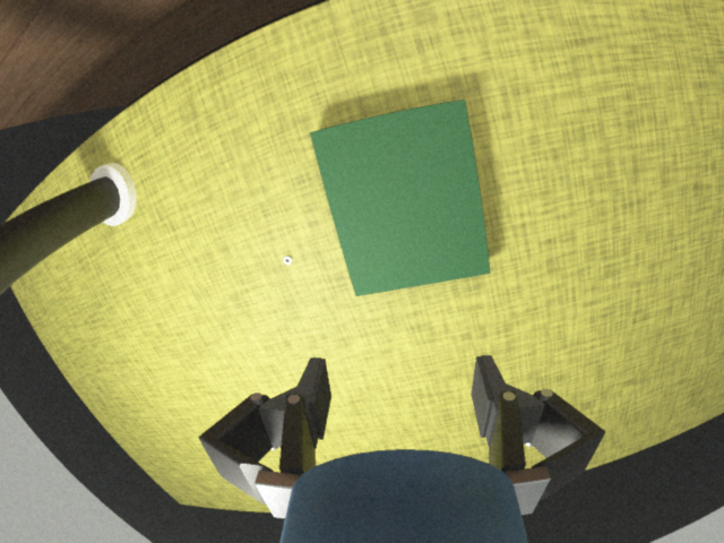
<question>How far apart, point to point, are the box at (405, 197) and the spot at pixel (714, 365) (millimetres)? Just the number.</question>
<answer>695</answer>
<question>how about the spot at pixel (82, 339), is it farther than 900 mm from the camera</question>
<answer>no</answer>
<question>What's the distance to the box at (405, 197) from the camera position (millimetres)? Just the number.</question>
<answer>372</answer>
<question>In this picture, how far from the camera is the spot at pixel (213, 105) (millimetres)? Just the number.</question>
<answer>386</answer>
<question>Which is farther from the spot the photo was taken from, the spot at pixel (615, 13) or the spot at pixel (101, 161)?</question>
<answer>spot at pixel (101, 161)</answer>
